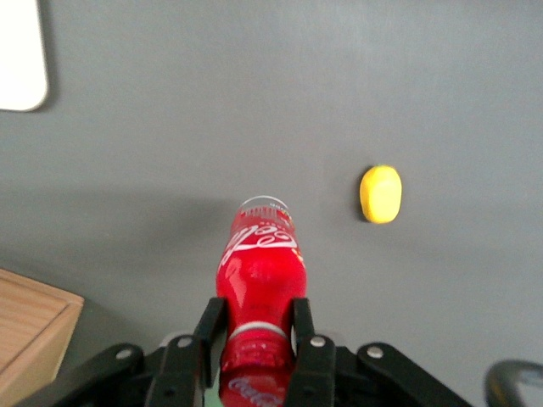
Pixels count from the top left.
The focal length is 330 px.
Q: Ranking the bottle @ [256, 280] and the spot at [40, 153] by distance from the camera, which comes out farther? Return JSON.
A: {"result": "spot at [40, 153]"}
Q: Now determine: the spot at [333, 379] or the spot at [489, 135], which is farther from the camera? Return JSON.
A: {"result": "spot at [489, 135]"}
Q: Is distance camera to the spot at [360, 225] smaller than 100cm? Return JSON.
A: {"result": true}
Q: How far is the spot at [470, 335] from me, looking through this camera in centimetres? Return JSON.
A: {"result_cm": 56.4}
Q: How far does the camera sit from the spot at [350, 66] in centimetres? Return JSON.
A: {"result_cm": 42.3}
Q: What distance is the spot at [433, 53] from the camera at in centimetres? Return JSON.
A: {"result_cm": 42.8}
